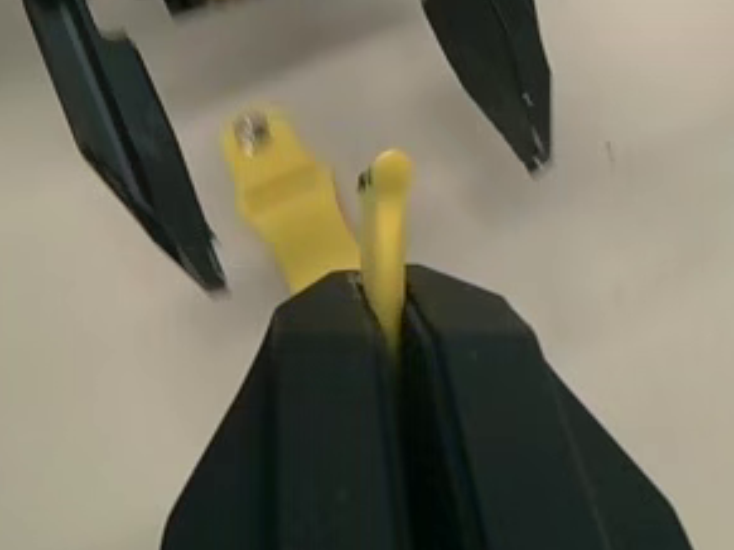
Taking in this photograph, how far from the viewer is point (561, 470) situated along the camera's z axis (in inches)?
2.70

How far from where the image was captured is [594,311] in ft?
0.781

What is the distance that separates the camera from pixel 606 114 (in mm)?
266

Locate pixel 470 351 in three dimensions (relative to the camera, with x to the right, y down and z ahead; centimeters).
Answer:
(0.8, 0.6, 7.6)

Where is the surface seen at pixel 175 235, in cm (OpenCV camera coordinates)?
(-3.5, -0.7, 18.1)

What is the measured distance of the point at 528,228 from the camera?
0.250 m

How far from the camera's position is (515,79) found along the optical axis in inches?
8.07

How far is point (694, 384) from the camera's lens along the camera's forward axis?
0.745 ft

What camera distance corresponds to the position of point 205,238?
184 mm

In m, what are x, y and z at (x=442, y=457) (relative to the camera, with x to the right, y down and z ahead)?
(0.005, 0.013, 0.070)

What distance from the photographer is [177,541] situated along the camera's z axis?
6.8 centimetres

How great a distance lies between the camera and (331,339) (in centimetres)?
7.7

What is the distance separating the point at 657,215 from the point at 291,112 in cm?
9.7
